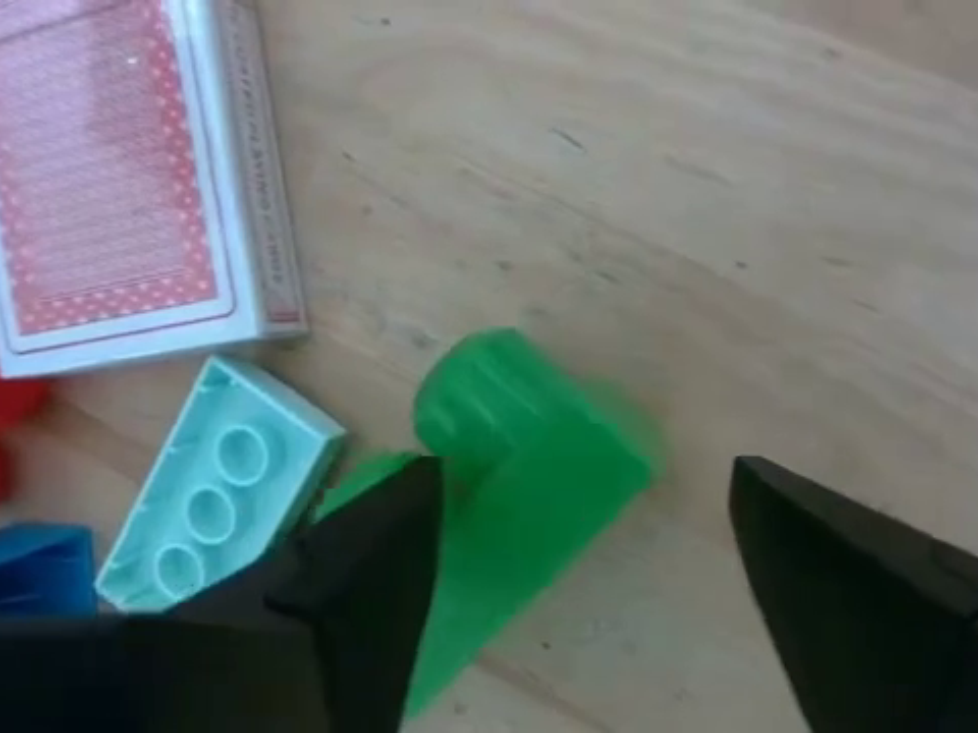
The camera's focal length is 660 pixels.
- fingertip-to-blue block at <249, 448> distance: 3 inches.
